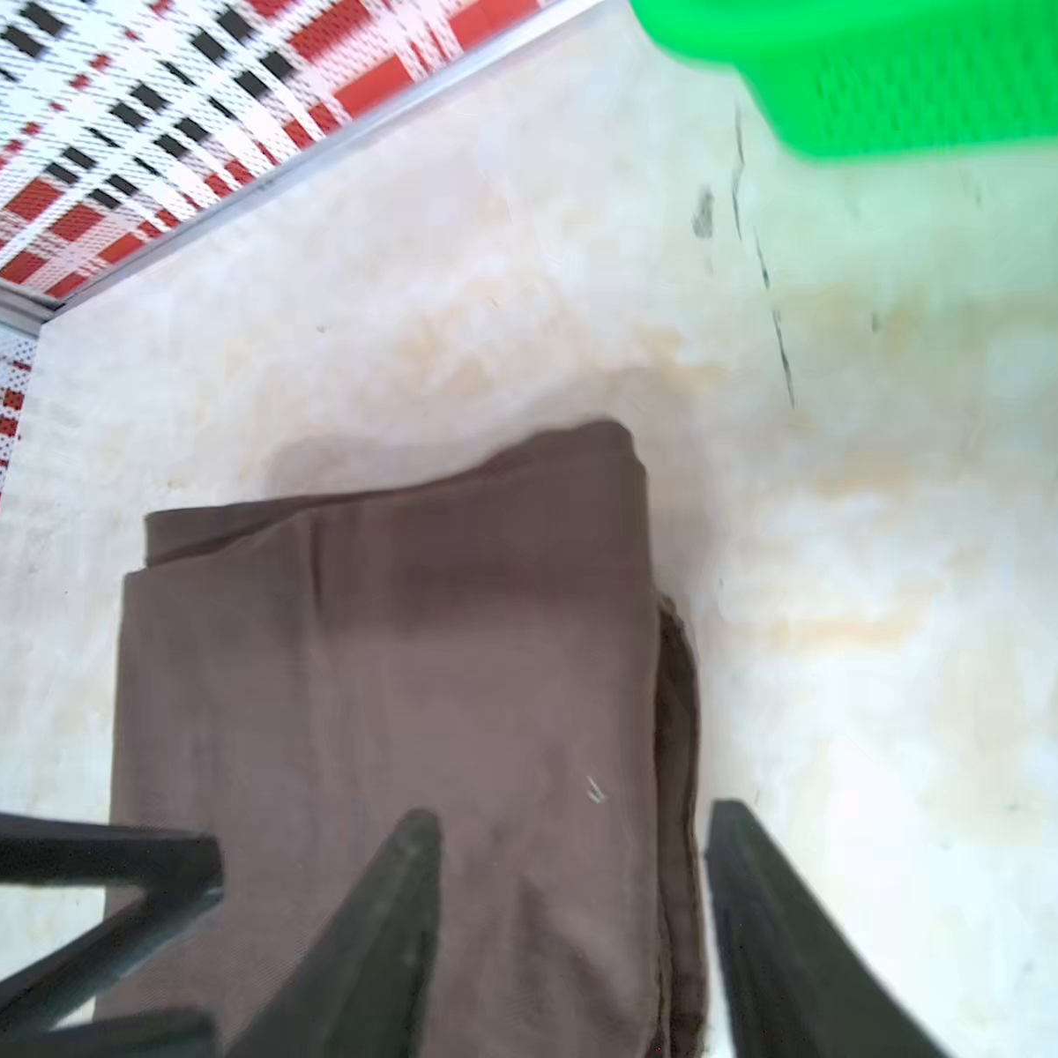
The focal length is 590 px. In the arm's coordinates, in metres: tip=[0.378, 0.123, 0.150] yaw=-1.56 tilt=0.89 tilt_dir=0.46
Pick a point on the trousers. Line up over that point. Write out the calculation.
Trousers: pixel (392, 641)
Going straight down, the gripper lands at: (756, 789)
Gap right in the picture ≈ -0.132 m
Gap up in the picture ≈ 0.050 m
Picture right, in the arm's axes = (cos(yaw), sin(yaw)) = (cos(-1.56), sin(-1.56)) = (0.011, -1.000)
Picture up, in the arm's axes = (-sin(yaw), cos(yaw)) = (1.000, 0.011)
Move = gap right × picture right + gap up × picture up = -0.132 × (0.011, -1.000) + 0.050 × (1.000, 0.011) = (0.049, 0.133) m
Target = tip + move = (0.378, 0.123) + (0.049, 0.133) = (0.427, 0.256) m
Length of the move = √(0.049² + 0.133²) = 0.142 m
Lined up to begin with (within 0.02 m)? 0.142 ≥ 0.02, so no
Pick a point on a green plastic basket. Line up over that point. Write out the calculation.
Green plastic basket: pixel (1045, 63)
Going straight down, the gripper lands at: (756, 789)
Gap right in the picture ≈ 0.112 m
Gap up in the picture ≈ 0.193 m
Picture right, in the arm's axes = (cos(yaw), sin(yaw)) = (cos(-1.56), sin(-1.56)) = (0.011, -1.000)
Picture up, in the arm's axes = (-sin(yaw), cos(yaw)) = (1.000, 0.011)
Move = gap right × picture right + gap up × picture up = 0.112 × (0.011, -1.000) + 0.193 × (1.000, 0.011) = (0.194, -0.110) m
Target = tip + move = (0.378, 0.123) + (0.194, -0.110) = (0.572, 0.013) m
Length of the move = √(0.194² + (-0.110)²) = 0.223 m
Lined up to begin with (within 0.02 m)? 0.223 ≥ 0.02, so no
